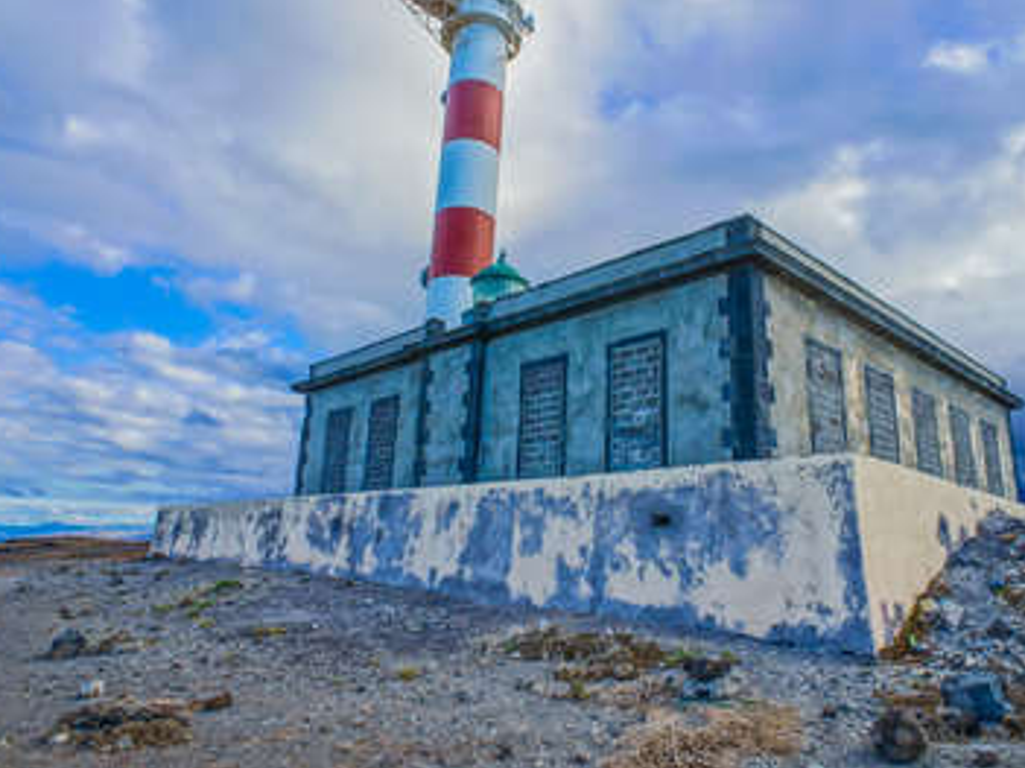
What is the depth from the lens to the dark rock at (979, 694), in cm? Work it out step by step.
Opposite edges: (943, 697), (1006, 697)
Physical size across the line of sight ≈ 30.9 cm
Apparent size = 1006 - 943 = 63 px
Focal length ≈ 710 px
Depth = focal length · physical size / apparent size = 710 · 30.9 / 63 = 348.2 cm
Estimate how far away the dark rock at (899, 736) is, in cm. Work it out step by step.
Opposite edges: (870, 735), (927, 735)
Physical size across the line of sight ≈ 24.1 cm
Apparent size = 927 - 870 = 57 px
Depth = focal length · physical size / apparent size = 710 · 24.1 / 57 = 300.2 cm
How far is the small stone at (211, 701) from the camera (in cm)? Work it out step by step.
Opposite edges: (190, 709), (233, 696)
Physical size across the line of sight ≈ 25.3 cm
Apparent size = √((233 - 190)² + (709 - 696)²) = 45 px
Depth = focal length · physical size / apparent size = 710 · 25.3 / 45 = 399.2 cm
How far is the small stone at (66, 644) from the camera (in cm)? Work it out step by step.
Opposite edges: (47, 648), (89, 642)
Physical size across the line of sight ≈ 33.5 cm
Apparent size = √((89 - 47)² + (648 - 642)²) = 42 px
Depth = focal length · physical size / apparent size = 710 · 33.5 / 42 = 566.3 cm
